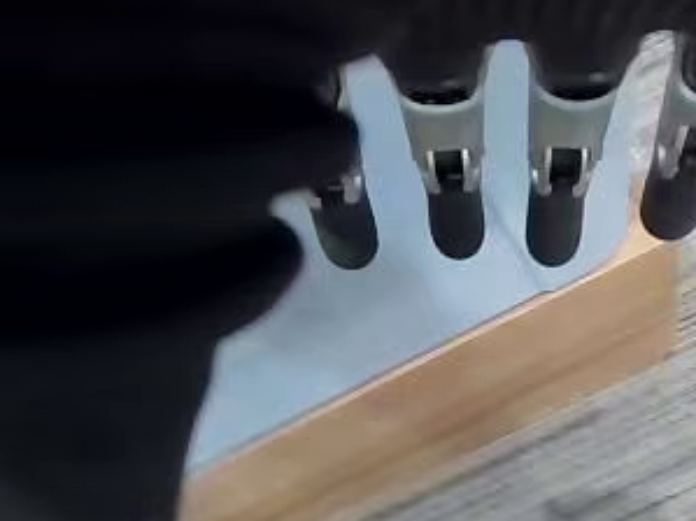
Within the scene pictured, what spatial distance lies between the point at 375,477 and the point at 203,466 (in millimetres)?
171

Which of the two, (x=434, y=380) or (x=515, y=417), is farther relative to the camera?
(x=515, y=417)

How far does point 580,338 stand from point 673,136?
0.472 m

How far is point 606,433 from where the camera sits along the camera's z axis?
2.039ft

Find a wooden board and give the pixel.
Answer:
(448, 405)

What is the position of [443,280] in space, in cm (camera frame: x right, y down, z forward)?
(6.2, 1.3, 47.3)

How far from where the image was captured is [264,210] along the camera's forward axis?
0.067m

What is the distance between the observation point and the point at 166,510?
0.081 m

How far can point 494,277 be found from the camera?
0.484 meters

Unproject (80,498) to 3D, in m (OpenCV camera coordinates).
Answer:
(-0.022, 0.020, 0.064)

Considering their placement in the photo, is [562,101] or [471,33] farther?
[562,101]

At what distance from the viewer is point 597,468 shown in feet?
2.003

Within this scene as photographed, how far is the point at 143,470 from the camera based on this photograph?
67 mm

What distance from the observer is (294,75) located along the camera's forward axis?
0.216ft

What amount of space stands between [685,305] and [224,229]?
669mm

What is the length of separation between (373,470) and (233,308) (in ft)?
1.992

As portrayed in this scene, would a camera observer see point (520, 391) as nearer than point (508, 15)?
No

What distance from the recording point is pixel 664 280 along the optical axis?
21.43 inches
